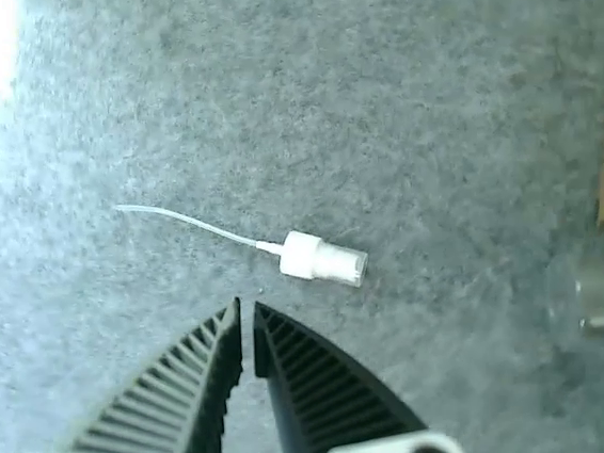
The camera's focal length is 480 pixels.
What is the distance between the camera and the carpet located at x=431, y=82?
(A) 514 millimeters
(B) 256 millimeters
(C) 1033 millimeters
(B)

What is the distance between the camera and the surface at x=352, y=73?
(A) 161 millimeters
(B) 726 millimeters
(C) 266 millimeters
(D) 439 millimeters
(C)

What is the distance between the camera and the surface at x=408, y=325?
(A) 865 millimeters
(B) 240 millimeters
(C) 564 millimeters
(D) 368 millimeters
(B)

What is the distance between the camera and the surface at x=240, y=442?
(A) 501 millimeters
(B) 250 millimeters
(B)

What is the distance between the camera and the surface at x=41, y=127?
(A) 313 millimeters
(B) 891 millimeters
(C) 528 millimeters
(A)

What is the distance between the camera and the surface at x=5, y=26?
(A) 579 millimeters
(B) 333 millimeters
(B)

